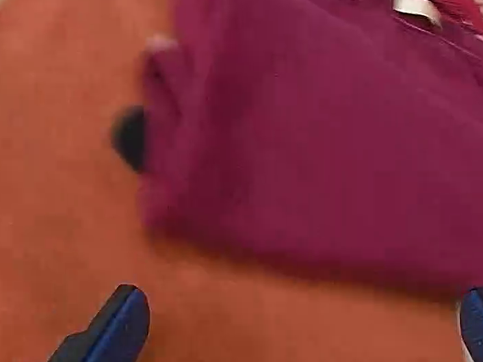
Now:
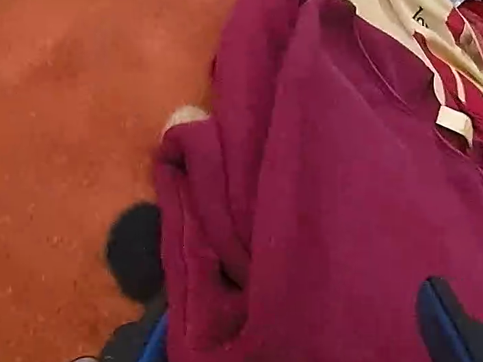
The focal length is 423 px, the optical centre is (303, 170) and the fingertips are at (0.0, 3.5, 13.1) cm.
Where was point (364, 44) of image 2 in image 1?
out of view
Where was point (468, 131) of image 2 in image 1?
[430, 12]
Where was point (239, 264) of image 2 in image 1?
[208, 133]
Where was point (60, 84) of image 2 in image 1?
[58, 43]
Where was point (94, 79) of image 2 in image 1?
[81, 34]
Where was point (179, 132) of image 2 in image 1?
[152, 54]
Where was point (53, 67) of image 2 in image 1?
[50, 34]
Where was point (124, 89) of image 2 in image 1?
[105, 36]
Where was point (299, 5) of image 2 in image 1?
out of view
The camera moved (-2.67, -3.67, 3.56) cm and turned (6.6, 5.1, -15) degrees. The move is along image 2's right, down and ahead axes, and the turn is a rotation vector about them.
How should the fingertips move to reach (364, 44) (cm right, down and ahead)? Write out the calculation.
Same point in image 1: out of view, so can't triangulate
Estimated depth ≈ 26.4 cm
Right of the camera ≈ 4.0 cm
Down from the camera ≈ -8.2 cm
From the fingertips = (right, down, depth) − fingertips = (4.0, -8.2, 26.4) − (0.0, 3.5, 13.1) = (4.0, -11.7, 13.3) cm
Would closing now pinch that exact spot? no
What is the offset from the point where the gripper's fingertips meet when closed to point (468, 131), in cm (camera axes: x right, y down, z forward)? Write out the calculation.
Same point in image 1: (430, 12)
Lens distortion: too large to triangulate
Estimated depth ≈ 33.1 cm
Right of the camera ≈ 13.6 cm
Down from the camera ≈ -3.3 cm
From the fingertips = (right, down, depth) − fingertips = (13.6, -3.3, 33.1) − (0.0, 3.5, 13.1) = (13.6, -6.8, 20.0) cm
Would closing now pinch that exact spot? no
